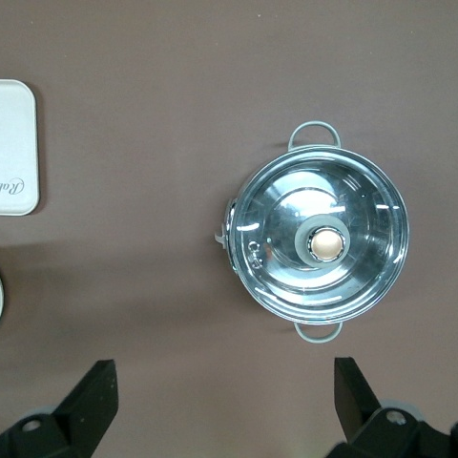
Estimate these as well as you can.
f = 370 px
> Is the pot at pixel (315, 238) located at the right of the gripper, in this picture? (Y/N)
Y
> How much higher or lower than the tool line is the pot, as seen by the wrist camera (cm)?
Up 1.8 centimeters
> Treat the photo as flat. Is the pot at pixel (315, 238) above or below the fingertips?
Above
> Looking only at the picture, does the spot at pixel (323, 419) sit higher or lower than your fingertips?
Lower
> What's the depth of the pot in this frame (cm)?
44.6 centimeters
